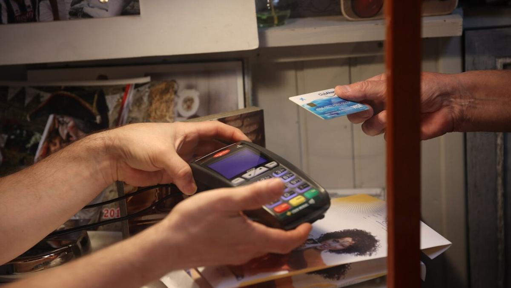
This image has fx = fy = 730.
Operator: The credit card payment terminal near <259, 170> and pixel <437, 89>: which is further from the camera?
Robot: Pixel <437, 89>.
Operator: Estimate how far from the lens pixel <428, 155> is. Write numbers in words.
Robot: One hundred twenty-three centimetres.
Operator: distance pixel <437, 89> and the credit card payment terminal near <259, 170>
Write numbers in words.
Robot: Thirty-two centimetres.
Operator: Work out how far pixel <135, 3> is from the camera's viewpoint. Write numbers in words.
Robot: One hundred fifteen centimetres.
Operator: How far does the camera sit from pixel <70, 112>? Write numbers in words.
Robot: One hundred twenty-seven centimetres.
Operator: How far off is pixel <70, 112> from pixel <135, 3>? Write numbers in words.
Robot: Twenty-four centimetres.
